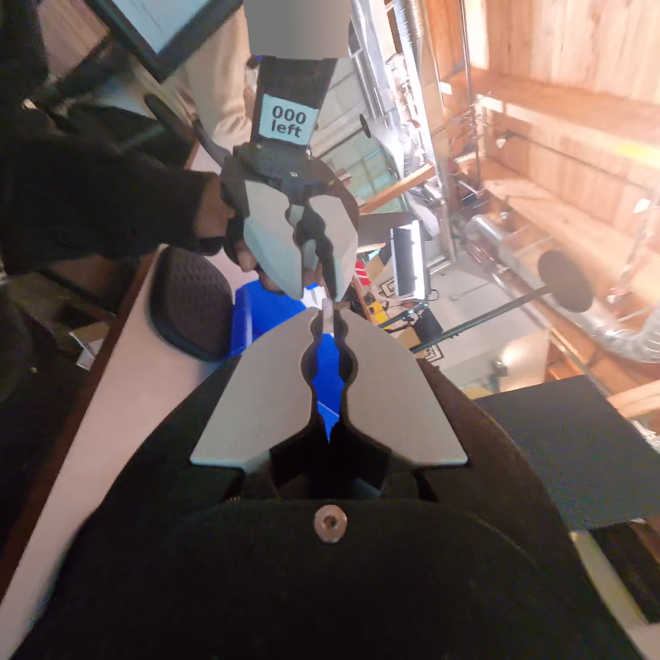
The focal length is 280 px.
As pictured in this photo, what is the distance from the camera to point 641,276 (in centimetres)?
274.5

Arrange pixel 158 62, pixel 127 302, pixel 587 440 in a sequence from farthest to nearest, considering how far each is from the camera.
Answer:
pixel 587 440
pixel 158 62
pixel 127 302

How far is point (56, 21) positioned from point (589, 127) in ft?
12.562

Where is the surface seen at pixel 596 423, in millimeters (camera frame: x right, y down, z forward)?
(587, 207, 626)

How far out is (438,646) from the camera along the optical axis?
0.124 feet

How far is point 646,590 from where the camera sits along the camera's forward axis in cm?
419.4

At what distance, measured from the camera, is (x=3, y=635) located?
0.149 m

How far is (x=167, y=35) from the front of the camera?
374 mm

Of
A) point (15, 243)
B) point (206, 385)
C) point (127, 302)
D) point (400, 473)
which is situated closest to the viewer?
point (400, 473)

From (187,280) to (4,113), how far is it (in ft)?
0.677

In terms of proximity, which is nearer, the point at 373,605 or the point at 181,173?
the point at 373,605

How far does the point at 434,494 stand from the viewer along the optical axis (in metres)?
0.059

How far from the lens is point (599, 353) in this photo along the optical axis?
13.132 feet

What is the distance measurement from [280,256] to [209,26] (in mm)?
460

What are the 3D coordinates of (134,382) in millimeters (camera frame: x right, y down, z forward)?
(-192, 52, 276)

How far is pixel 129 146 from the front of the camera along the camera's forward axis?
2.646 ft

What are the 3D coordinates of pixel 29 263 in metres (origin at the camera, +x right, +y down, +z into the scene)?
(-0.305, -0.067, 0.285)

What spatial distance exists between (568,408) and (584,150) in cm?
381.9

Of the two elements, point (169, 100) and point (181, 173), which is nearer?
point (181, 173)

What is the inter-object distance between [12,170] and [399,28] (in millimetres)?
5115

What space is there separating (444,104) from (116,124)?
214.54 inches

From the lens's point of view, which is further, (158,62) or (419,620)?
(158,62)

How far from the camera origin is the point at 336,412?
612mm
